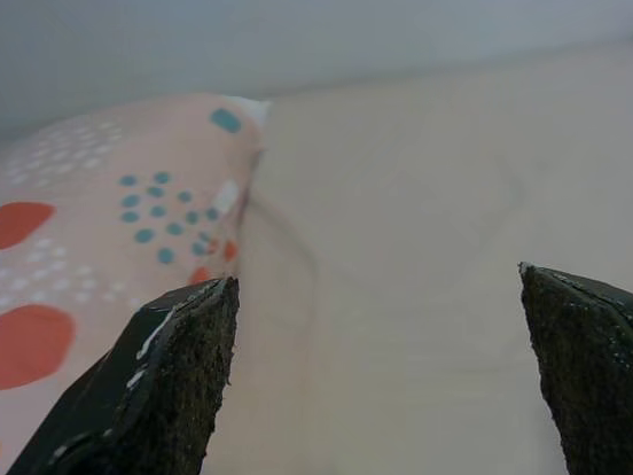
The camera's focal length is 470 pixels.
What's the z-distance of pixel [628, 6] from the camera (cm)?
Depth: 81.0 centimetres.
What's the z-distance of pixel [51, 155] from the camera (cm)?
Depth: 46.7 centimetres.
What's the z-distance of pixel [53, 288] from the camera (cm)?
Depth: 33.4 centimetres.
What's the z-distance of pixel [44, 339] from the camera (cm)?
Depth: 31.0 centimetres.
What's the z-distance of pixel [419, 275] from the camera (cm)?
Depth: 49.5 centimetres.
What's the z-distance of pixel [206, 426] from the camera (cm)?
Depth: 8.7 centimetres.
